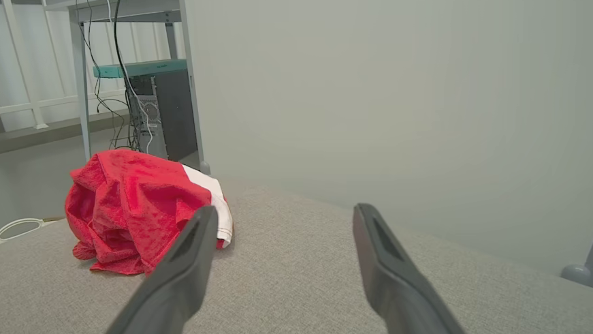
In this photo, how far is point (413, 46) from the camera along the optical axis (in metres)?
0.606

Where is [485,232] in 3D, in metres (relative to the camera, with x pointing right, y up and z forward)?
(0.347, -0.121, 0.620)

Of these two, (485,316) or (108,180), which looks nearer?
(485,316)

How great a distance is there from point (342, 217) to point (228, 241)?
174 mm

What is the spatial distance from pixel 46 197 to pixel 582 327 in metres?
1.867

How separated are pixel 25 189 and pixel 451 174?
1861 millimetres

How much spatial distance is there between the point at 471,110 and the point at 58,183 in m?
1.778

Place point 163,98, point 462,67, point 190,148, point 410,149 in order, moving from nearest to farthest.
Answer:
1. point 462,67
2. point 410,149
3. point 163,98
4. point 190,148

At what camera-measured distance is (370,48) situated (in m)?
0.650

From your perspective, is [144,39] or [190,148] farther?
[144,39]

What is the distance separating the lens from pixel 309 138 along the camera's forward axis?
0.786m

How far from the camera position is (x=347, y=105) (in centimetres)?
70.8

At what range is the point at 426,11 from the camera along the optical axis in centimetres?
58.1

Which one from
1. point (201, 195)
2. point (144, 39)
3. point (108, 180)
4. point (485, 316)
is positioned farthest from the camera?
point (144, 39)

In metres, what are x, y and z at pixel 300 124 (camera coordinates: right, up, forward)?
(0.009, 0.099, 0.788)

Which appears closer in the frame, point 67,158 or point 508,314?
point 508,314

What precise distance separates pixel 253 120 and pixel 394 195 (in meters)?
0.399

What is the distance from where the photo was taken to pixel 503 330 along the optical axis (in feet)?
0.838

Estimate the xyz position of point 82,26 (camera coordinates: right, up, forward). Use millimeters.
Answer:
(-879, 575, 1345)

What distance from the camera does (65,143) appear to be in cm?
195.8

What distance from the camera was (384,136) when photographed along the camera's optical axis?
2.235ft

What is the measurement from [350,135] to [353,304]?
19.05 inches

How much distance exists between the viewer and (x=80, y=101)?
151.4 cm
